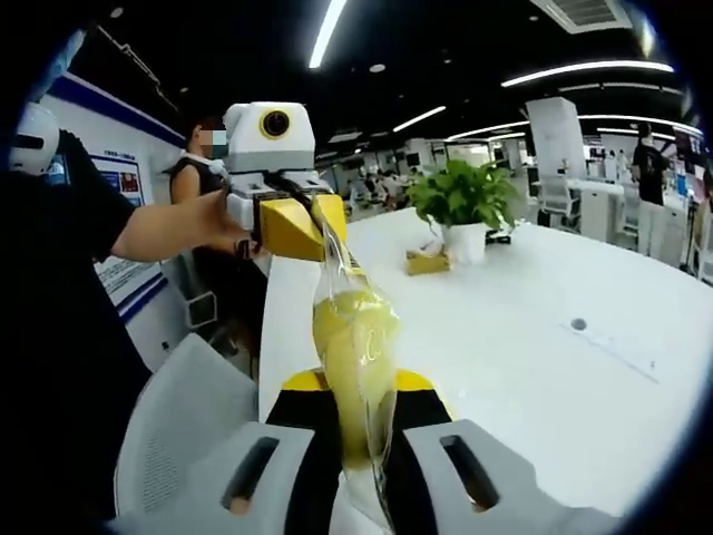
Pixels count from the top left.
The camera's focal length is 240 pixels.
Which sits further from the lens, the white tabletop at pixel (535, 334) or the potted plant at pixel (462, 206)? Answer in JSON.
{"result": "potted plant"}
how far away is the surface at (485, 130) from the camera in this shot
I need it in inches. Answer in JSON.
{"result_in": 165.0}
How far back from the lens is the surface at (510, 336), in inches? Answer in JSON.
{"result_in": 14.2}
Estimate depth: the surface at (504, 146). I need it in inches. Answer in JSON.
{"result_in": 160.4}
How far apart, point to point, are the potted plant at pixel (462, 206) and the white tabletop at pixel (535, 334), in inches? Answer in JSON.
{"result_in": 15.9}
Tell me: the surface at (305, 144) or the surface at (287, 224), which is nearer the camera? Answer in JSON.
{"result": "surface at (287, 224)"}
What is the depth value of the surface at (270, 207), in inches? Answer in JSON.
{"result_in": 4.2}
